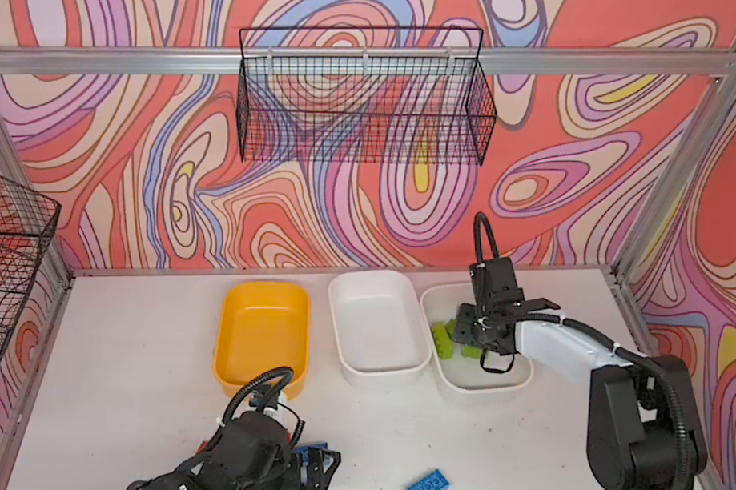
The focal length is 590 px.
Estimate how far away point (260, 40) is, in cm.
93.3
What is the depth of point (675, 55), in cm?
93.6
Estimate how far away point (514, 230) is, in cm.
121.3
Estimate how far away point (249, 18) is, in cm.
91.2
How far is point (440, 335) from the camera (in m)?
1.094
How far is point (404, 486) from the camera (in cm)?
92.3
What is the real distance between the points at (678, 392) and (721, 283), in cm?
53.3
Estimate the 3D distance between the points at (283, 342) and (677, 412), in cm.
69.6
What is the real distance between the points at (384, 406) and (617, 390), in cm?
50.8
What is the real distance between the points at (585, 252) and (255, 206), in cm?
72.0
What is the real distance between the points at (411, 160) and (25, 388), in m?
0.846
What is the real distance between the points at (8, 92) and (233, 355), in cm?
58.2
